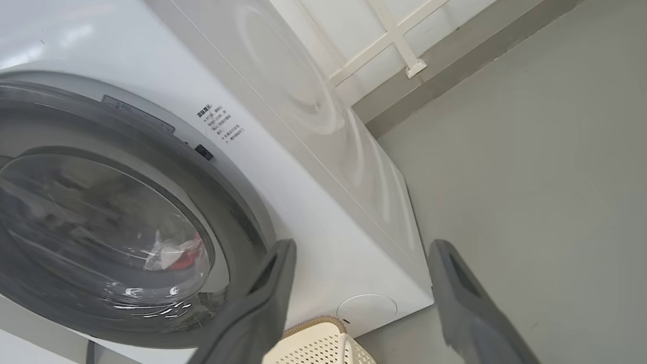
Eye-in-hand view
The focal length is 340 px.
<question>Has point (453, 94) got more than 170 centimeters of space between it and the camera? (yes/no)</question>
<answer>No</answer>
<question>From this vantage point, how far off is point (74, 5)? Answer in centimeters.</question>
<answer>32.6 centimeters</answer>
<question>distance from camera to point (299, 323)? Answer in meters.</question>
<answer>0.597 meters</answer>
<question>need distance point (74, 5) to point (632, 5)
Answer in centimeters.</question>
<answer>105.5 centimeters</answer>
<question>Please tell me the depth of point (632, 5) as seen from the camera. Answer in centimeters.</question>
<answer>71.3 centimeters</answer>
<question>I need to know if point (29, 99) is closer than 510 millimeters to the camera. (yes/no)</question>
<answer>Yes</answer>
